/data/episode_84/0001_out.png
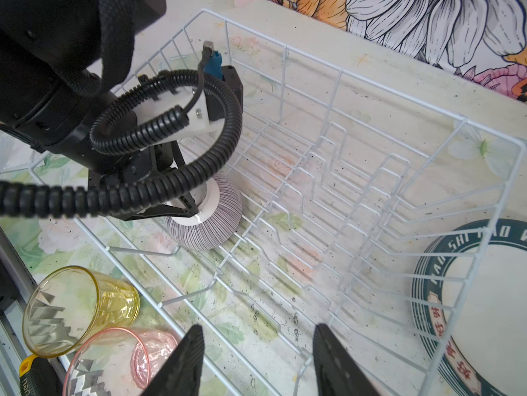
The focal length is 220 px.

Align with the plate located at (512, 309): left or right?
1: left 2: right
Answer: 2
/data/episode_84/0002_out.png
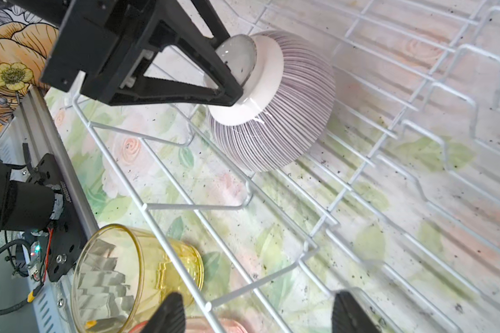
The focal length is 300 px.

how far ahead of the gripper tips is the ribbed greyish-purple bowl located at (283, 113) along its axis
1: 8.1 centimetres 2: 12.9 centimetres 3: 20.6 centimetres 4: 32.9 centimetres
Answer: 2
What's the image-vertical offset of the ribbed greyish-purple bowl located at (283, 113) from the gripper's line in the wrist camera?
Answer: up 0.8 centimetres
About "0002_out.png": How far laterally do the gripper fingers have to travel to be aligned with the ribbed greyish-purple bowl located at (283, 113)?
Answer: right 2.0 centimetres
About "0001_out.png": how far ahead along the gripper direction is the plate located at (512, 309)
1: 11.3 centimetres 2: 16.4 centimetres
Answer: 1
